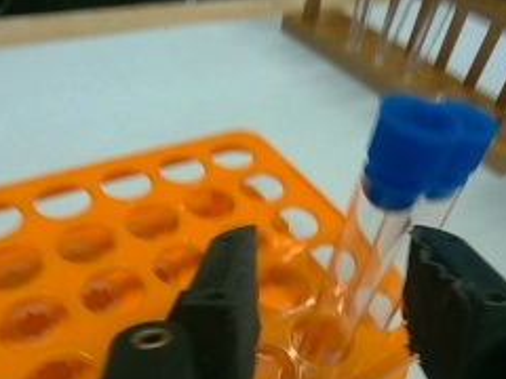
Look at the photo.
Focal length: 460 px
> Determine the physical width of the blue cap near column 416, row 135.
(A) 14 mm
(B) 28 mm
A
